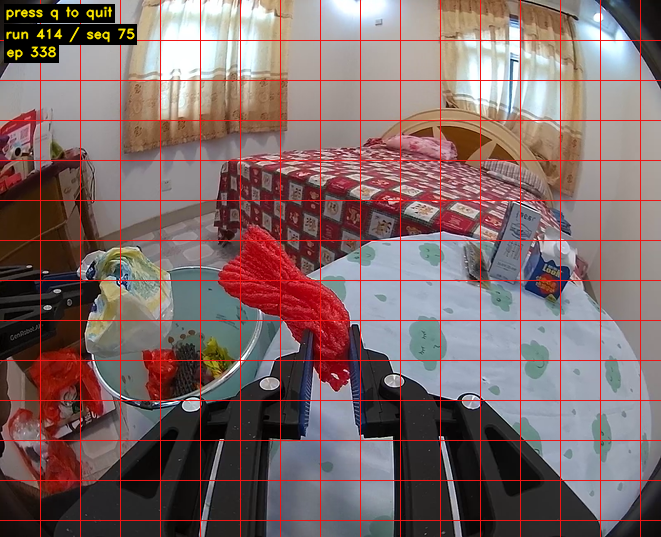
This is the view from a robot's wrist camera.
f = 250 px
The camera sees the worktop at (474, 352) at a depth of 22.9 centimetres.
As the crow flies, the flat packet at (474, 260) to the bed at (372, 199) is 41.6 centimetres.
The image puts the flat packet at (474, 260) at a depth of 35.9 centimetres.
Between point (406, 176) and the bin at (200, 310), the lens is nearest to the bin at (200, 310).
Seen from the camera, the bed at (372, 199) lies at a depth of 71.3 centimetres.
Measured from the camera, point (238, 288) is 15.2 centimetres away.
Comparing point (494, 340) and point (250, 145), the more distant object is point (250, 145).
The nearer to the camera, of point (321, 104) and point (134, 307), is point (134, 307).
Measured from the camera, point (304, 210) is 93.5 centimetres away.
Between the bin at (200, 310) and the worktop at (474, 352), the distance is 38.3 centimetres.
